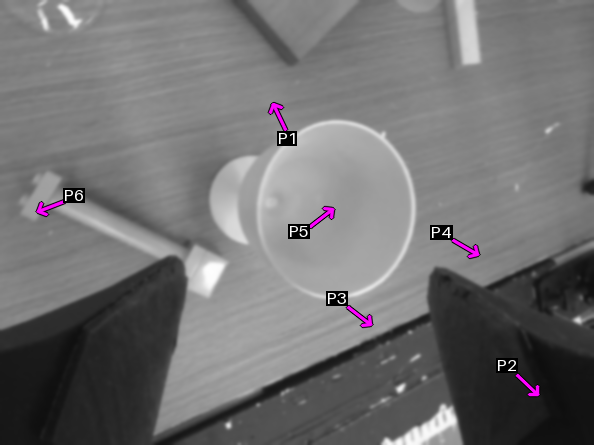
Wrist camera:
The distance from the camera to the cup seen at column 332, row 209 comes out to ten inches.
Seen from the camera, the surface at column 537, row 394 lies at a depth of three inches.
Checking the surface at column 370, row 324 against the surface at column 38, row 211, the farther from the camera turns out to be the surface at column 370, row 324.
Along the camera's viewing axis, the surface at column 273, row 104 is thirteen inches out.
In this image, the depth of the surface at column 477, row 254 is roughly seventeen inches.
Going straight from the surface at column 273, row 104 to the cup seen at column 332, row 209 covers five inches.
